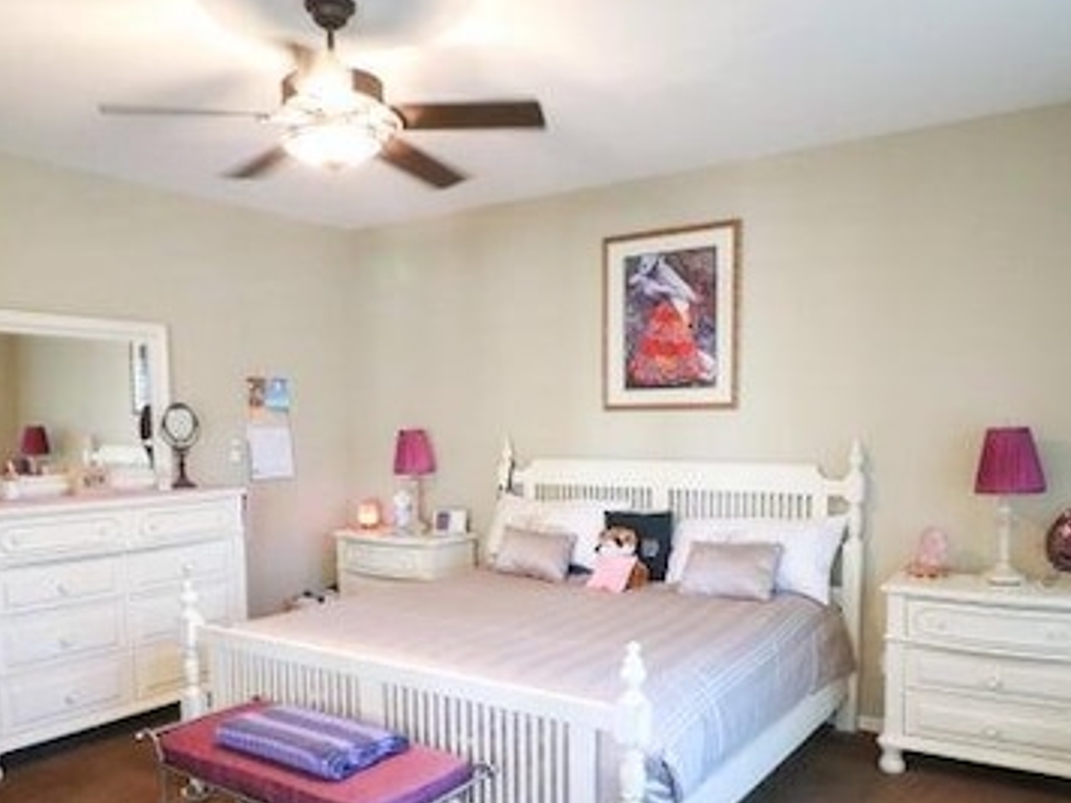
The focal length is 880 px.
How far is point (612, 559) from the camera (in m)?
4.15
